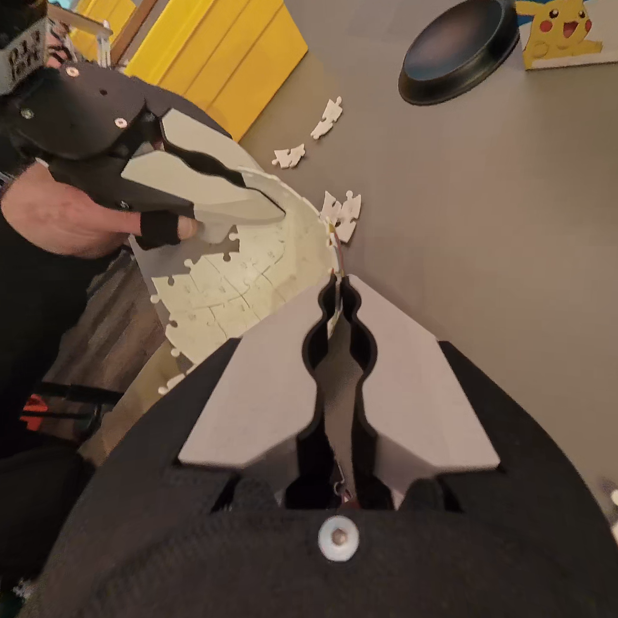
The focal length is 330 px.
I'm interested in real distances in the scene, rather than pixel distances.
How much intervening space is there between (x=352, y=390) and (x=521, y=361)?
0.093m

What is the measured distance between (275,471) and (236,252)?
7.50 inches

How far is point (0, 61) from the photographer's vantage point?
0.553 ft

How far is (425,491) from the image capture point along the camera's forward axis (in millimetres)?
57

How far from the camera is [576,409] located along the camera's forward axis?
5.10 inches

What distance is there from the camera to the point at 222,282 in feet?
0.776

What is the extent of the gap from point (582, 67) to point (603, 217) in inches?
4.03

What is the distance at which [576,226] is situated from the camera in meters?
0.153

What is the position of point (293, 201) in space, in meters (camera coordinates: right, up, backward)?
(-0.008, 0.067, -0.208)

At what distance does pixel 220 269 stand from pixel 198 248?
0.161m

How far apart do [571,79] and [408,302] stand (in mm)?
160

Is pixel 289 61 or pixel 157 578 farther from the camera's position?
pixel 289 61

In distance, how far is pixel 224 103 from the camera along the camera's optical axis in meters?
0.392

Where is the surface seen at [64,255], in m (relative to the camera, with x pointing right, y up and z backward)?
(-0.171, 0.038, -0.253)

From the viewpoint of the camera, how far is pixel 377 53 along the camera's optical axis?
0.310 meters

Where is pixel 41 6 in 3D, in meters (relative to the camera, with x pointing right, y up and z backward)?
(-0.124, 0.141, -0.168)

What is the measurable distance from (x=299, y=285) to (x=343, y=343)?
47 millimetres

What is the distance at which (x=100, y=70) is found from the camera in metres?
0.213

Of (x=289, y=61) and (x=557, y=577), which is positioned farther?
(x=289, y=61)

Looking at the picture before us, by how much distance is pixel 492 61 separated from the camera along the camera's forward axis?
21.6 centimetres
